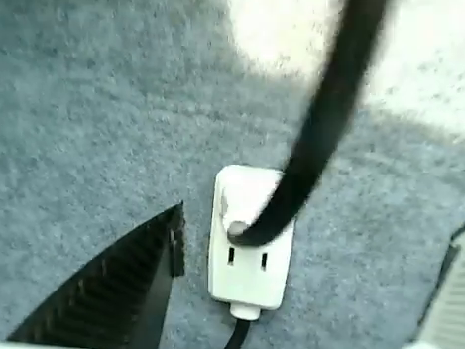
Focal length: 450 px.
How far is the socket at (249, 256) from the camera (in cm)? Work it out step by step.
Actual size: about 5.9 cm
Endpoints: (244, 320), (258, 167)
Apparent size = sqrt((258 - 244)^2 + (320 - 167)^2) = 154 px
Distance = focal length * actual size / apparent size = 450 * 5.9 / 154 = 17.2 cm
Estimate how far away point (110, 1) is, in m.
0.178
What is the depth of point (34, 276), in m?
0.203
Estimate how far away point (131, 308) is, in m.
0.092
